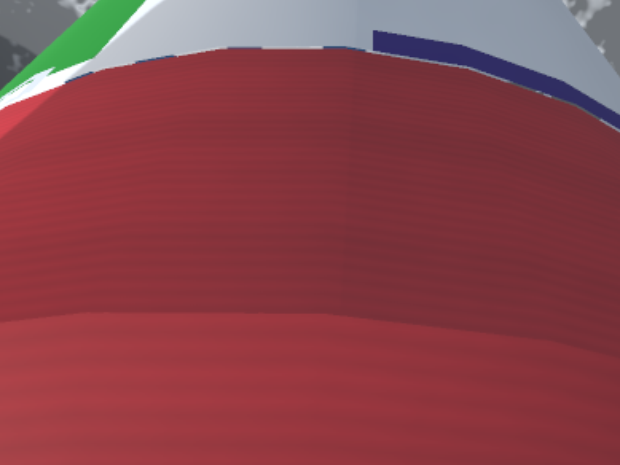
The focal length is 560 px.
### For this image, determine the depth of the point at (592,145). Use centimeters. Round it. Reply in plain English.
From where the picture was taken, the point at (592,145) is about 2 cm away.

